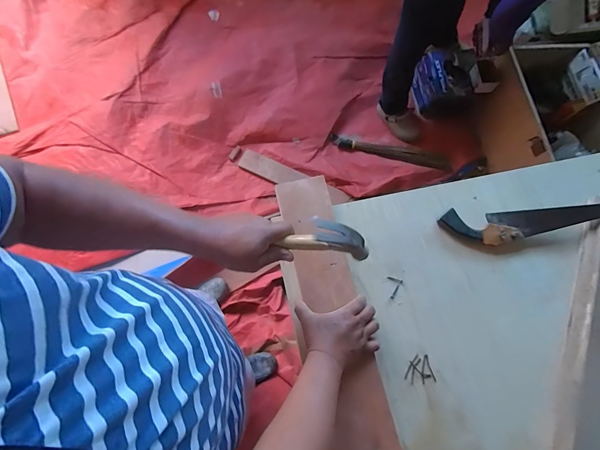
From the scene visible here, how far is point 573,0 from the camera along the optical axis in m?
1.583

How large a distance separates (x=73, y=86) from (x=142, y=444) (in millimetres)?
1727

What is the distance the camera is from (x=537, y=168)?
707mm

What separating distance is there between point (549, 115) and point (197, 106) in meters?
1.784

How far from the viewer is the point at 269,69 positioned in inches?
60.12

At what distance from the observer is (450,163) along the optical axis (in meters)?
1.551

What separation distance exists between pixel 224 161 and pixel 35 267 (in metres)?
1.309

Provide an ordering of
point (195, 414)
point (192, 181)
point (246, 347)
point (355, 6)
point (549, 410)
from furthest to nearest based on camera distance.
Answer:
point (355, 6)
point (192, 181)
point (246, 347)
point (549, 410)
point (195, 414)

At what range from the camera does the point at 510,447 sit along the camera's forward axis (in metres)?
0.539

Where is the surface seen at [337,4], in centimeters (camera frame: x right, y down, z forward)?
(20.4, -121.1, 168.1)

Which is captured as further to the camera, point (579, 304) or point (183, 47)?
point (183, 47)

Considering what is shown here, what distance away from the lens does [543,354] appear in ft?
1.998

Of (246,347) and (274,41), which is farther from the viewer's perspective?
(274,41)

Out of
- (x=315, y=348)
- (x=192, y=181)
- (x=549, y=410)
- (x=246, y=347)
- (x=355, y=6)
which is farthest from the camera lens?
(x=355, y=6)

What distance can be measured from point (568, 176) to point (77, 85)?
1892 mm

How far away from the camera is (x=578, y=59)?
4.844 feet

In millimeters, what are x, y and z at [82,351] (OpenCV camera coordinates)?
(-166, 96, 233)

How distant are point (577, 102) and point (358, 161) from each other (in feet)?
3.568

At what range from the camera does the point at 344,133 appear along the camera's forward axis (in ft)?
5.118

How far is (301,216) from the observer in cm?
60.4

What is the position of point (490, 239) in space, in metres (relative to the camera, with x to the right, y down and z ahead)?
(0.399, 0.031, 0.641)

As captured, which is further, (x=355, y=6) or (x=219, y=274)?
(x=355, y=6)

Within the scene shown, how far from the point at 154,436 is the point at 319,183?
47.6 centimetres
